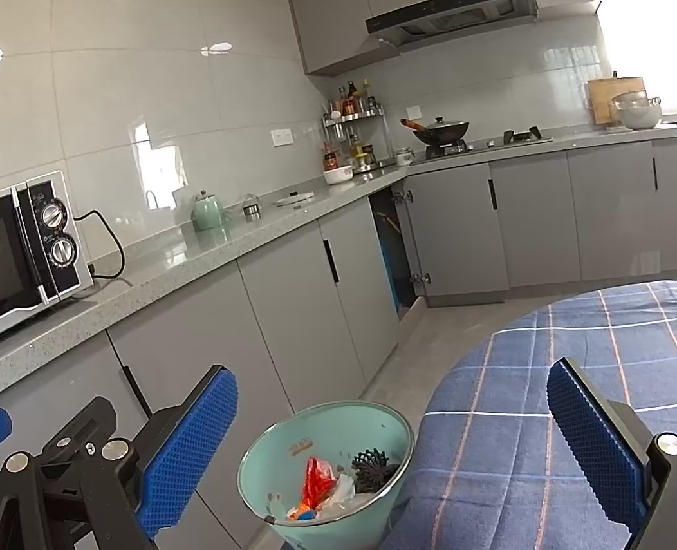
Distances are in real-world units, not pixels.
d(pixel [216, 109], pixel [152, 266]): 1044 millimetres.
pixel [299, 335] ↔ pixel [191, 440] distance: 1073 millimetres.
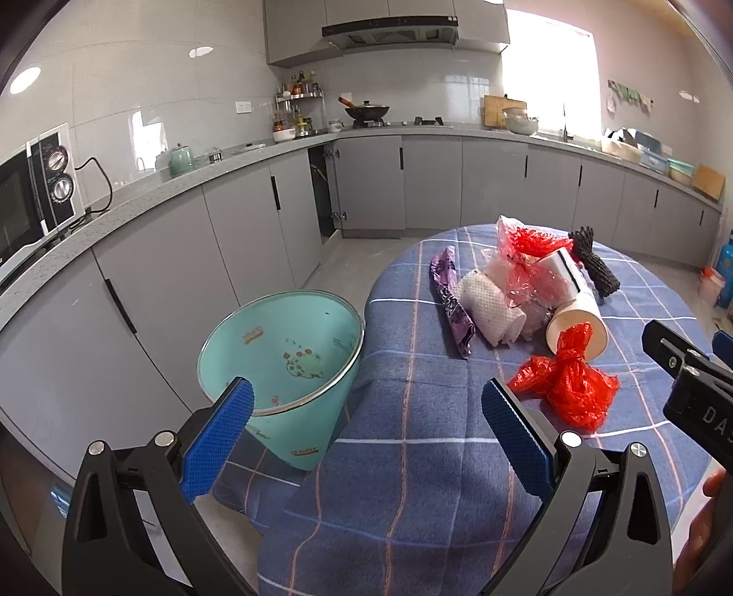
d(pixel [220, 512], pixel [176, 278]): 681 millimetres.
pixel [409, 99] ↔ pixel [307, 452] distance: 2341 millimetres.
